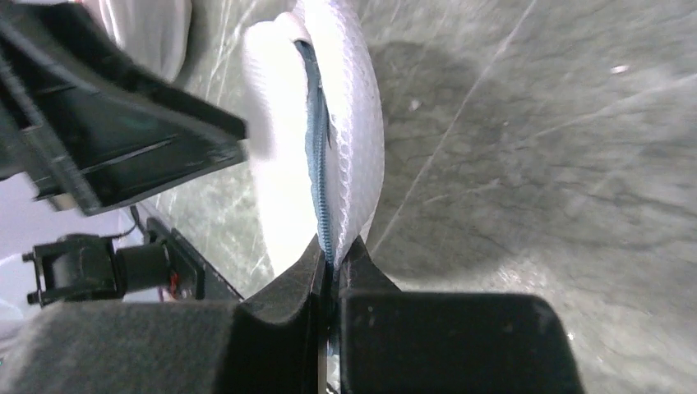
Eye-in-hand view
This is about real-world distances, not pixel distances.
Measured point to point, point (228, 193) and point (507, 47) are 30.7 cm apart.
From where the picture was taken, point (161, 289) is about 52.4 cm away.
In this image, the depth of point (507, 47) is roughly 17.1 cm.
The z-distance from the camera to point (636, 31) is 13.7 cm.
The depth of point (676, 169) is 13.1 cm.
